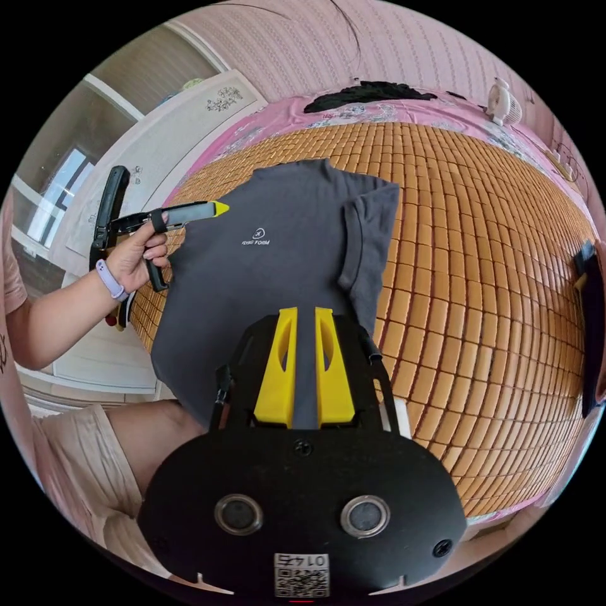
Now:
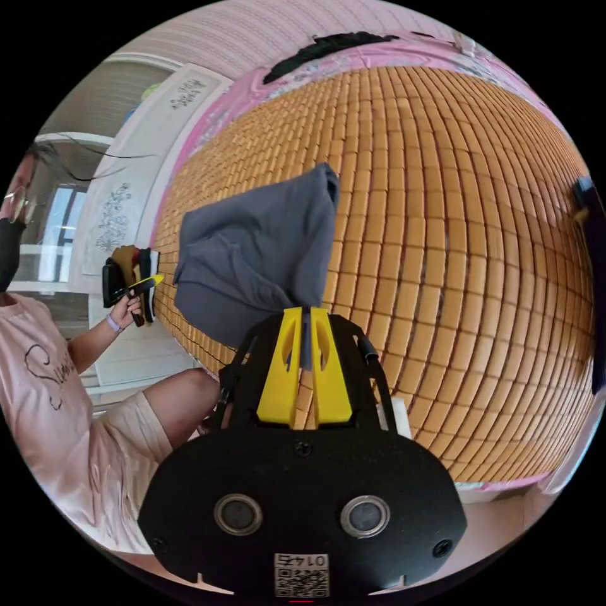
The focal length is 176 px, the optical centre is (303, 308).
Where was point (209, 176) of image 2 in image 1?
[234, 184]
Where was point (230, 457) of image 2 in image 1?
on the gripper
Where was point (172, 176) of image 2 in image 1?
[185, 177]
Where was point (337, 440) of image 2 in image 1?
on the gripper
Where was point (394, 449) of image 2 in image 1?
on the gripper
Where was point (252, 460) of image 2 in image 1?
on the gripper
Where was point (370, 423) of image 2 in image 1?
on the gripper
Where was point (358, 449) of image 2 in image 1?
on the gripper
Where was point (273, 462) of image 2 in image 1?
on the gripper
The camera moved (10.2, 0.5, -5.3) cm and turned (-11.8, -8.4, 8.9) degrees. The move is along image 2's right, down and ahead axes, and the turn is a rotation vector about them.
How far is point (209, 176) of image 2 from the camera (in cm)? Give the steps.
Match in image 1: (234, 184)
Lens distortion: too large to triangulate
Depth ≈ 44.6 cm
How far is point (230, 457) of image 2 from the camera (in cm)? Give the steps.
Match in image 1: it moves with the camera, so can't triangulate
Depth ≈ 3.9 cm
